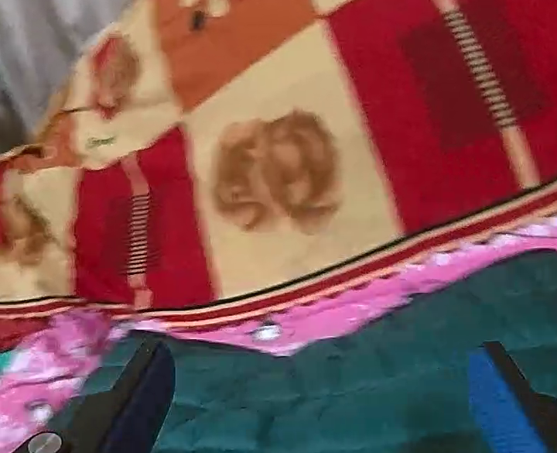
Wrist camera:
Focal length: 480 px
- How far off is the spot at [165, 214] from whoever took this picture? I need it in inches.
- It's 27.4 in away.
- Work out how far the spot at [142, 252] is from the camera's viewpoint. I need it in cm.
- Roughly 70.3 cm.
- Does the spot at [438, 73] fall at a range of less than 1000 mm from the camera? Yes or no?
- yes
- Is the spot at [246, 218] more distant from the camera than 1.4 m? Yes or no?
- no
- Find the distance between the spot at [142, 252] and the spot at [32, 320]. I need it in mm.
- That's roughly 225 mm.
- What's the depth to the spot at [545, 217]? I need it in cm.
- I'd estimate 39.1 cm.
